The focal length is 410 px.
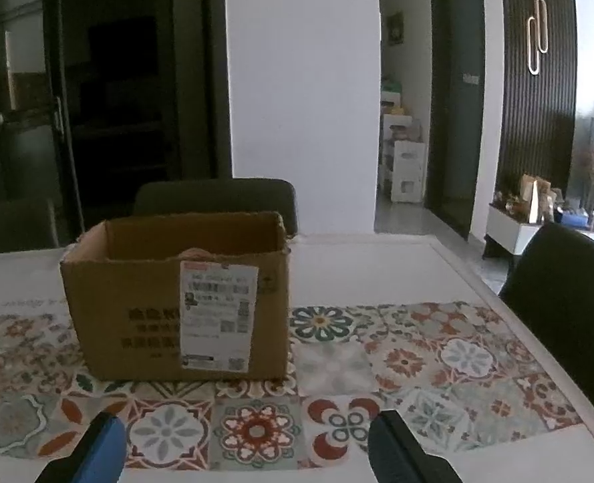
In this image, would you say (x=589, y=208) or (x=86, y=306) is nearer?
(x=86, y=306)

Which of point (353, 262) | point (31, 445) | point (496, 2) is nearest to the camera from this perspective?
point (31, 445)

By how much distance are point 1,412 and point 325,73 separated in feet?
5.039

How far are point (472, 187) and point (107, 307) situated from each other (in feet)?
10.349

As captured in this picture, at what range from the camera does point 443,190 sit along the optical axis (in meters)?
3.614

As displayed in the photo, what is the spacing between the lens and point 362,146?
166.9 centimetres

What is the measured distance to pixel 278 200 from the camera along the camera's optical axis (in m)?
0.893

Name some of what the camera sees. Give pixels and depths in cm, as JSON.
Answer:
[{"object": "cardboard box", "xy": [177, 298], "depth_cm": 39.2}]

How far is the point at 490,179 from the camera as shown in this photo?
2.657 metres

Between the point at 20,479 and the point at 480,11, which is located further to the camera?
the point at 480,11

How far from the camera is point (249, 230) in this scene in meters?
0.524

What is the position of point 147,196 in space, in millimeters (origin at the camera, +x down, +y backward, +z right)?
(-109, -880, -331)

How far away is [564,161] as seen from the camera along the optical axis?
2.558 m

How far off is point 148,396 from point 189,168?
58.14 inches

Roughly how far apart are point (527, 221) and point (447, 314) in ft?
6.880

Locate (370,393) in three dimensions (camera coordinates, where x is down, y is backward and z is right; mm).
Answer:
(164, -428, 84)

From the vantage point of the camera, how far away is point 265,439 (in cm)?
36.1

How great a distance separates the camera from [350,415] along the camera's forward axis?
1.297ft
